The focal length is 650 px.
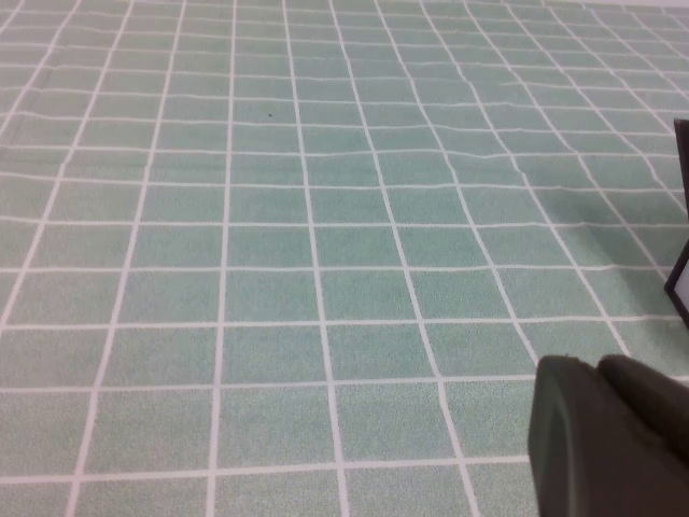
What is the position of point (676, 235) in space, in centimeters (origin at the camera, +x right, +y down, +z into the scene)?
(20.1, -2.0, 39.3)

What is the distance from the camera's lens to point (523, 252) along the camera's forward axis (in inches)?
14.51

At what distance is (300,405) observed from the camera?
274 mm

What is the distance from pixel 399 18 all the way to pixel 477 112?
0.654 feet

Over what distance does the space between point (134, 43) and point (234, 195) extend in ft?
0.804

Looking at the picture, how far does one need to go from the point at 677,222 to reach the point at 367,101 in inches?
9.21

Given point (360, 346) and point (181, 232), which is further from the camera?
point (181, 232)

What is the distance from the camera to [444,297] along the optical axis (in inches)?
13.16

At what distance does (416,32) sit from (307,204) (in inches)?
12.29

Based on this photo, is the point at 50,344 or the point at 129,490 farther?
the point at 50,344

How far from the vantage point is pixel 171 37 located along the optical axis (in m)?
0.570

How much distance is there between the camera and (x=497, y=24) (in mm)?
656

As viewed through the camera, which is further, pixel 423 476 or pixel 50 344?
pixel 50 344

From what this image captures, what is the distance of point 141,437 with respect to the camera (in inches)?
10.13

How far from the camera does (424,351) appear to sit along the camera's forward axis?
0.997ft

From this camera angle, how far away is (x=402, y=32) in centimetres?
62.1

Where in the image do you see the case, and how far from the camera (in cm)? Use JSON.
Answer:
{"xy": [680, 269], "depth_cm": 34.3}

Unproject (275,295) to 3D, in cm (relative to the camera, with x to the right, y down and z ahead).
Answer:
(-3.3, 1.4, 32.5)
